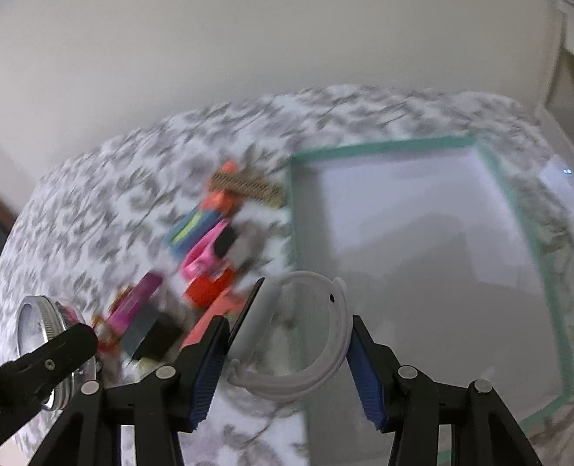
Operator: Estimate the true distance between point [133, 299] and point [134, 244].
Options: 2 in | 4 in
Robot: 4 in
Operator: camera to point [268, 416] longer than camera to point [133, 299]?
Options: Yes | No
Robot: No
Operator: Guess how far point [134, 244] is from the lens.
Options: 22 in | 12 in | 6 in | 4 in
Robot: 12 in
Operator: What's the z-distance of point [129, 104] from the camera?
Options: 18 in | 34 in
Robot: 18 in
Operator: Distance from point [301, 340] to point [188, 418]?
Options: 3 in | 6 in
Robot: 6 in
Operator: which of point [378, 45] and point [188, 418] does the camera see from farther away
Options: point [378, 45] | point [188, 418]
Robot: point [378, 45]
